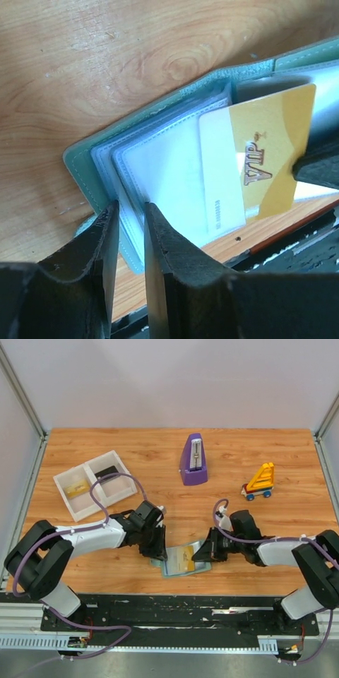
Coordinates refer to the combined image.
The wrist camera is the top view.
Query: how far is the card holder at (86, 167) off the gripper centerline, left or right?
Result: 1.9 cm to the left
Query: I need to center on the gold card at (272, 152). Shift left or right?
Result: Right
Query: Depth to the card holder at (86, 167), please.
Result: 13.3 cm
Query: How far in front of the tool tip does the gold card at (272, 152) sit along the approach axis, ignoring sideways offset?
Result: 2.3 cm
